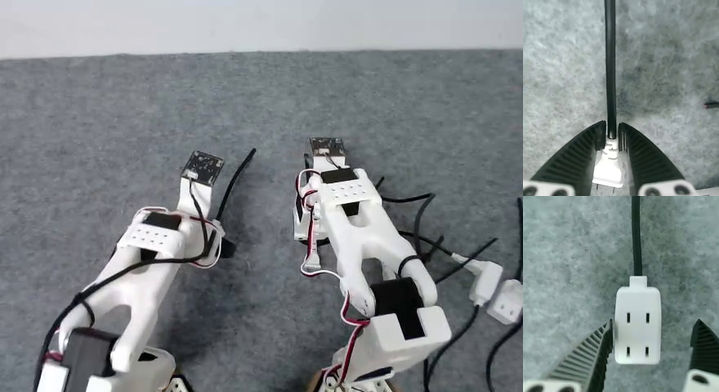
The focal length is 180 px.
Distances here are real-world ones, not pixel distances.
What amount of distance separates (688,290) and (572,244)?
89 millimetres

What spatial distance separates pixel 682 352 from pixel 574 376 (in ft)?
0.286

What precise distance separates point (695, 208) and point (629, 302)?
8.1 centimetres

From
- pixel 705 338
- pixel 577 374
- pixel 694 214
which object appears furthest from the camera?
pixel 694 214

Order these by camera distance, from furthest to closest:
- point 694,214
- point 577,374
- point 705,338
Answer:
point 694,214, point 705,338, point 577,374

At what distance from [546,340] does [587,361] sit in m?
0.067

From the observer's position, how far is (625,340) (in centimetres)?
11.1

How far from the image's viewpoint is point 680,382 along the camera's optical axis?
0.139 m

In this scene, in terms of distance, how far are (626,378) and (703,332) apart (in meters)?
0.070

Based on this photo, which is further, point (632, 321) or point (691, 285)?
point (691, 285)

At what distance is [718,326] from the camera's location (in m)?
0.133

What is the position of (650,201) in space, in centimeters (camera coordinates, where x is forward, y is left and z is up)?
(12.8, -2.1, 6.4)

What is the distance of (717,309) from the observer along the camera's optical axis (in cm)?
13.2

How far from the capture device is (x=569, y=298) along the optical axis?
13.7 cm

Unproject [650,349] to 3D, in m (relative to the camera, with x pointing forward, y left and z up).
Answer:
(0.109, -0.018, -0.033)

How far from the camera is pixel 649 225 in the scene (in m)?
0.129

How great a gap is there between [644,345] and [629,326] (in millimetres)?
15

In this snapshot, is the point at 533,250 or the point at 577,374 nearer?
the point at 577,374

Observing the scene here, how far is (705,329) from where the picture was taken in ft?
0.352

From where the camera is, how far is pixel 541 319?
5.51 inches

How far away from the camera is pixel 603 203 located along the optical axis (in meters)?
0.130

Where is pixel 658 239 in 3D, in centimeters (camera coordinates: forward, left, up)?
(13.0, -2.6, 3.8)

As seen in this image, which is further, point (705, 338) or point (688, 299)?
point (688, 299)
